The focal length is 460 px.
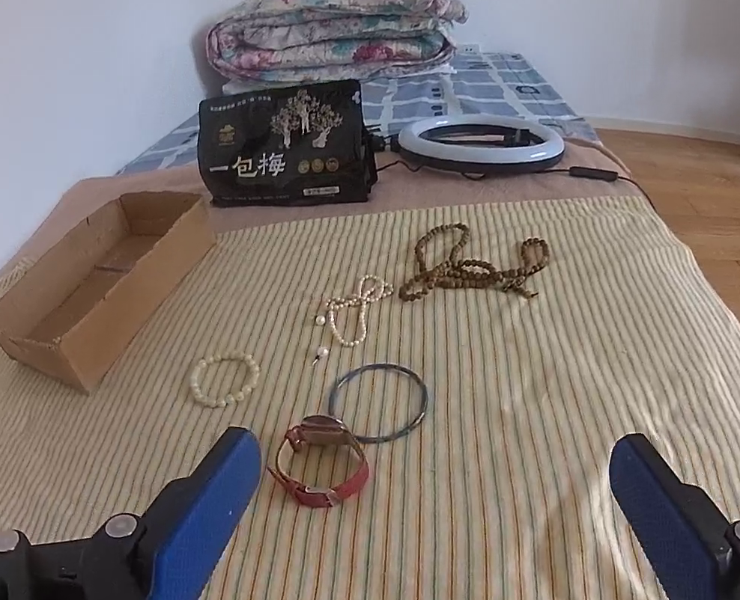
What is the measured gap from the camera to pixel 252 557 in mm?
241

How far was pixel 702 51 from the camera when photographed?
52.18 inches

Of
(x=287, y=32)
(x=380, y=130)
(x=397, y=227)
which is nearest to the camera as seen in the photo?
(x=397, y=227)

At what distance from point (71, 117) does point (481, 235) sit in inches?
33.21

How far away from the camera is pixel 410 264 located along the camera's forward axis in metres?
0.445

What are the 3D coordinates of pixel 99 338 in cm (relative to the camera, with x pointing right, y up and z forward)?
(-24.6, -3.4, 36.3)

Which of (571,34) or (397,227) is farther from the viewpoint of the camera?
(571,34)

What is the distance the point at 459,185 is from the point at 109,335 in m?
0.451

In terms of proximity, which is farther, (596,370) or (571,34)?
(571,34)

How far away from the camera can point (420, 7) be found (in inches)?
41.28

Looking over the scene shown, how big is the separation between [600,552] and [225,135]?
1.997ft

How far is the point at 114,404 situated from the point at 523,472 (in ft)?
1.084

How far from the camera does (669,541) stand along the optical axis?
0.064 meters

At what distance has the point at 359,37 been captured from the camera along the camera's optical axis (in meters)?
1.162

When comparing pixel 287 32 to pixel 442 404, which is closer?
pixel 442 404

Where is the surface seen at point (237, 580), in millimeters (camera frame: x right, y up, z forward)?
(-84, -164, 229)

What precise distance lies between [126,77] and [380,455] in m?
1.062

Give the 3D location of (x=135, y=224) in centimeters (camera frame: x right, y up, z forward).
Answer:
(-32.2, 10.2, 56.6)

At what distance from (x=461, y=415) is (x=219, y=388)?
0.627ft

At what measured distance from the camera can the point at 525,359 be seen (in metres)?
0.336

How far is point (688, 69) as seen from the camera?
4.577ft

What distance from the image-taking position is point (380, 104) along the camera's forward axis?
99.5 centimetres

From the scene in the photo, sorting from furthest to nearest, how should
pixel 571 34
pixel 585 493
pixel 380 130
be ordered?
pixel 571 34 > pixel 380 130 > pixel 585 493
